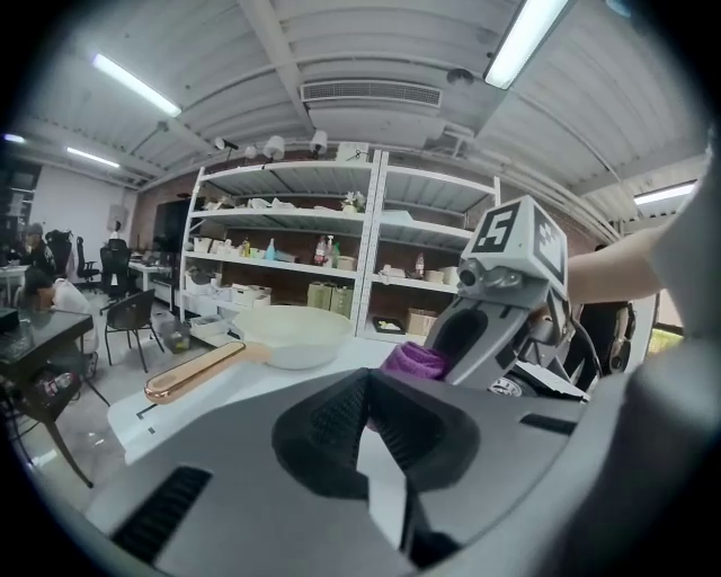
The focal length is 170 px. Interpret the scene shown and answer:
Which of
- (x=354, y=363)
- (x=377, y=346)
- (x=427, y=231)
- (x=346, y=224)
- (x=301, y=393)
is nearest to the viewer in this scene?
(x=301, y=393)

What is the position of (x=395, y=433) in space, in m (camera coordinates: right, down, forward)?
(0.018, 0.082, 0.078)

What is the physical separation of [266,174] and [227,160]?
1600 mm

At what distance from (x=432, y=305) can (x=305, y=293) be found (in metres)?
1.429

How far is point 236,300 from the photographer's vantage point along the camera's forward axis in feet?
4.303

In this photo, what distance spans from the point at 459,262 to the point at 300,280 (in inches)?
71.25

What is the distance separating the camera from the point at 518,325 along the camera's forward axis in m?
0.097

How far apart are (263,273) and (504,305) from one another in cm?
225.5

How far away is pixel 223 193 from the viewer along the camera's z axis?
1656mm

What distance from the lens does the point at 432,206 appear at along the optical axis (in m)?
1.697

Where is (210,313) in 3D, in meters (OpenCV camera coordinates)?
(-2.117, 0.355, 1.860)

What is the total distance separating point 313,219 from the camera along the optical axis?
4.294 ft

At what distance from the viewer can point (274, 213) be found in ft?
3.990

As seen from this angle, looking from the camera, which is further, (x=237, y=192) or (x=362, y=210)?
(x=237, y=192)

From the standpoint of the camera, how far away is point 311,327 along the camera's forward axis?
0.545 m

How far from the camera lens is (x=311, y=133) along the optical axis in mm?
1673

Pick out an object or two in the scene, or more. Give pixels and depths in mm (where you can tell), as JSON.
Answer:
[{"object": "cloth", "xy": [414, 362], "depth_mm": 115}, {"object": "stove", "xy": [544, 383]}]
